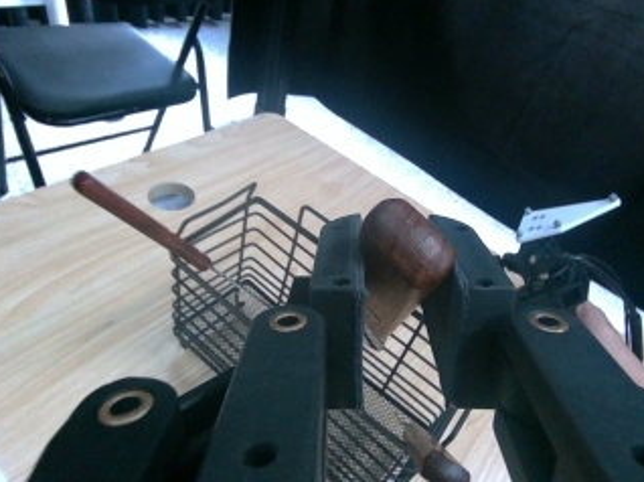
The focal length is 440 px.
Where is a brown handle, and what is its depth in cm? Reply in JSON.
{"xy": [88, 185], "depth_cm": 22.0}
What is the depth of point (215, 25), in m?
2.34
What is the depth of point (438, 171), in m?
1.48
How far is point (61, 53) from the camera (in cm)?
97.8
